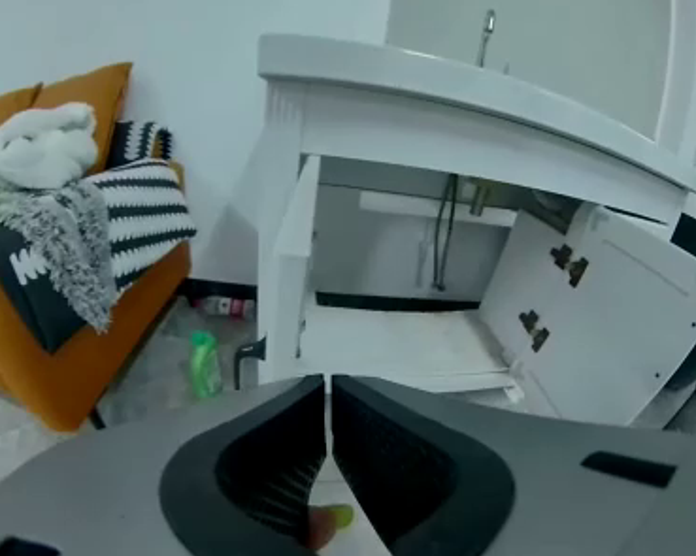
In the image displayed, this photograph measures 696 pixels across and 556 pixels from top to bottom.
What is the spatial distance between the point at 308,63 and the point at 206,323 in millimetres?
933

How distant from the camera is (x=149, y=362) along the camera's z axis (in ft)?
2.481

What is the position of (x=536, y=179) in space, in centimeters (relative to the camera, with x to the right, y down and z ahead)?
(31.1, -15.0, 40.4)

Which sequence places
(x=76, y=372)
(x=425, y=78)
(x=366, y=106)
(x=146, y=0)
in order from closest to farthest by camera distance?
1. (x=425, y=78)
2. (x=366, y=106)
3. (x=76, y=372)
4. (x=146, y=0)

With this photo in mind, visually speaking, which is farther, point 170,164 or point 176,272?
point 176,272

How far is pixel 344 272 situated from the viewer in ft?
3.375

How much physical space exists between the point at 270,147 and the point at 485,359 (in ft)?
2.320

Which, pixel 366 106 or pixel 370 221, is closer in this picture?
pixel 366 106

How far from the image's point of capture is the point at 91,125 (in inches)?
18.44

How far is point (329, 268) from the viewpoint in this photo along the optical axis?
3.324 feet

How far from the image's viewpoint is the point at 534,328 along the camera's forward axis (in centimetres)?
62.3

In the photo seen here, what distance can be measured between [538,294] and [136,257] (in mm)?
903

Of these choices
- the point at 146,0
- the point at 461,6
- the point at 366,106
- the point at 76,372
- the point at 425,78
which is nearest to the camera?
the point at 425,78

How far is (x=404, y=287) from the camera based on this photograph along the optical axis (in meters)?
1.093

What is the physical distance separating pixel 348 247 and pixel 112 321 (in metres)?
0.720

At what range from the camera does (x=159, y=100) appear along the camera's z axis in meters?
0.647

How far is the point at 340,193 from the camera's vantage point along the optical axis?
2.822ft

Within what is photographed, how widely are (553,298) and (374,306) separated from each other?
63.9cm

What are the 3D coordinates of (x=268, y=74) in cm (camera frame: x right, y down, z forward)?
(-8.8, -23.0, 26.4)

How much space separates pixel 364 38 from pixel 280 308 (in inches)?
33.01

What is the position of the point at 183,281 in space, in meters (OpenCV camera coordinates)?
(-0.633, 0.029, 1.007)

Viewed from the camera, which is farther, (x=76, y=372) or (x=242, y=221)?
(x=242, y=221)

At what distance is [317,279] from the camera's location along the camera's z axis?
1.035 m
